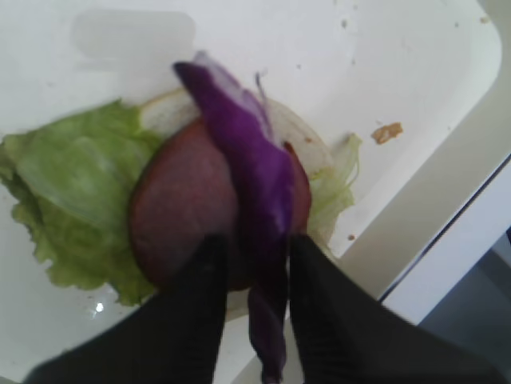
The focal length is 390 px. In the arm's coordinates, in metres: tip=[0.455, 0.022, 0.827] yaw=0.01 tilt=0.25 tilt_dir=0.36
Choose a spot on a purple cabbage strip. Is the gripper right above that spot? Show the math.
Purple cabbage strip: at (235, 118)
Where the gripper would land: (259, 263)
Gap right in the image ≈ -0.007 m
Gap up in the image ≈ 0.045 m
Image right, in the arm's axes = (cos(yaw), sin(yaw)) = (cos(0.01), sin(0.01)) = (1.000, 0.010)
Image up, in the arm's axes = (-sin(yaw), cos(yaw)) = (-0.010, 1.000)
Move = gap right * image right + gap up * image up = -0.007 * (1.000, 0.010) + 0.045 * (-0.010, 1.000) = (-0.007, 0.045) m
New position = tip + move = (0.455, 0.022) + (-0.007, 0.045) = (0.448, 0.067) m
Distance to move = sqrt((-0.007)^2 + 0.045^2) = 0.046 m
Lined up (within 0.02 m)? 0.046 >= 0.02, so no
